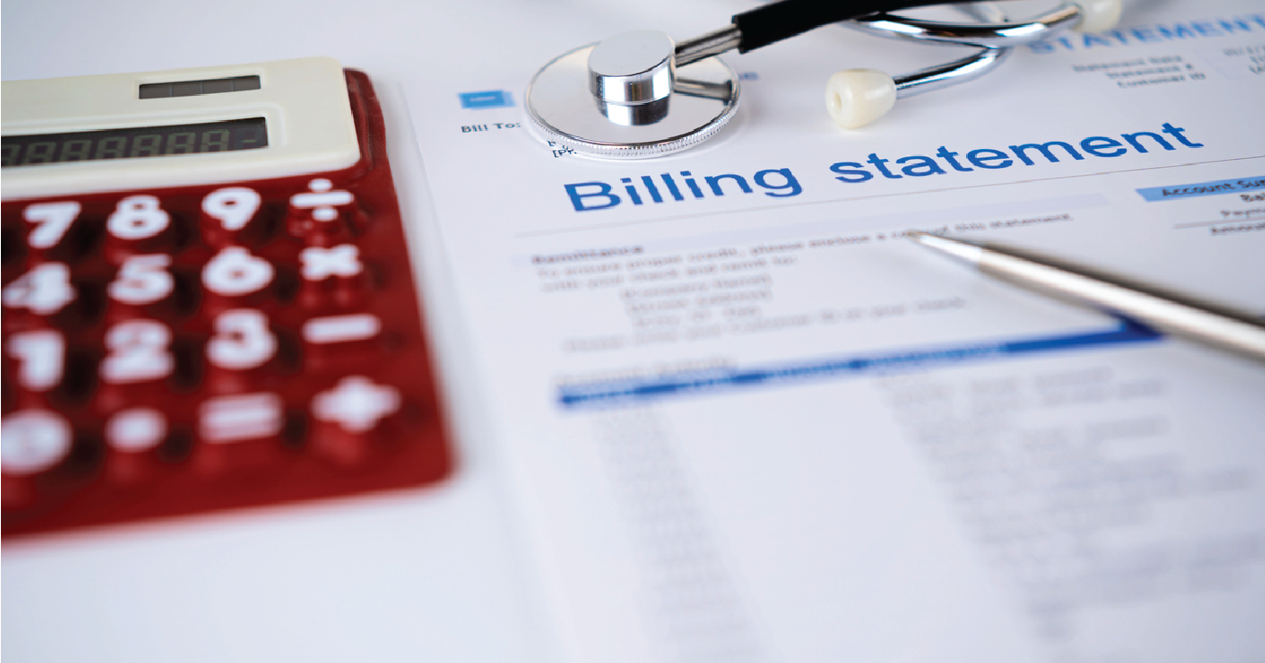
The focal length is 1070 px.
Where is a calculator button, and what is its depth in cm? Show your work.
Pixel: (356, 404)
Edge pixels: (312, 407), (399, 400)
Size in pixels = sqrt((399 - 312)**2 + (407 - 400)**2) = 87 px
Actual size ~ 1.3 cm
Depth = focal length * actual size / size in pixels = 1070 * 1.3 / 87 = 16.0 cm
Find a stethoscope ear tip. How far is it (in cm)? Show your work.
Pixel: (859, 97)
Edge pixels: (826, 105), (895, 88)
Size in pixels = sqrt((895 - 826)**2 + (105 - 88)**2) = 71 px
Actual size ~ 1.5 cm
Depth = focal length * actual size / size in pixels = 1070 * 1.5 / 71 = 22.6 cm
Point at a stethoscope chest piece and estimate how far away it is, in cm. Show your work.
Pixel: (630, 98)
Edge pixels: (526, 101), (737, 94)
Size in pixels = sqrt((737 - 526)**2 + (101 - 94)**2) = 211 px
Actual size ~ 4.4 cm
Depth = focal length * actual size / size in pixels = 1070 * 4.4 / 211 = 22.3 cm
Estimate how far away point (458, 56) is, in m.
0.250
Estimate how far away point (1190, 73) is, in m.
0.248
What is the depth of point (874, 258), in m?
0.195
